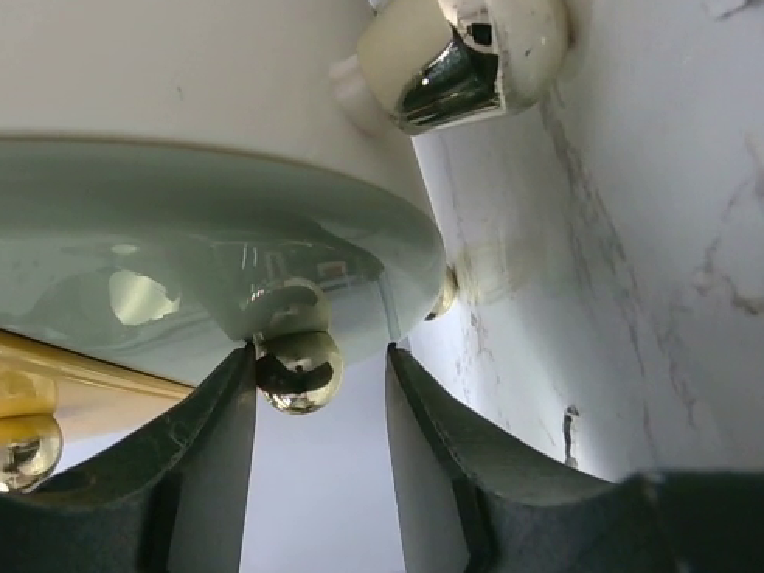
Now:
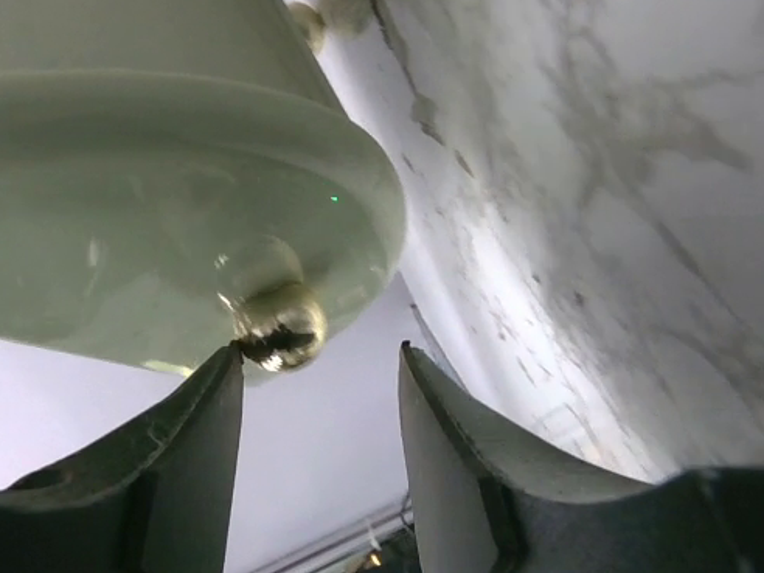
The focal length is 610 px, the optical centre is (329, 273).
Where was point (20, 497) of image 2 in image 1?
on the gripper
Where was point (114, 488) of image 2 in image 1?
on the gripper
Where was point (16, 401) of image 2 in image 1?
hidden
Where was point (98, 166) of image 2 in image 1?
moved
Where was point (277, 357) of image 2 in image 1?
moved
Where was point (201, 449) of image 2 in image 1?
on the gripper
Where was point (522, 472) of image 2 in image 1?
on the gripper
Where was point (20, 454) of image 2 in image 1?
out of view
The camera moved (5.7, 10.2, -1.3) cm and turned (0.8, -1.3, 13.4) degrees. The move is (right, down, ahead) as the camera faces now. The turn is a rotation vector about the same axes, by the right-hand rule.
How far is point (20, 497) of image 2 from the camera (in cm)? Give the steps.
In image 1: it moves with the camera, so can't triangulate
Depth by eye ≈ 6.1 cm
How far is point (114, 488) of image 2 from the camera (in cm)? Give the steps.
In image 1: it moves with the camera, so can't triangulate
Depth by eye ≈ 6.7 cm
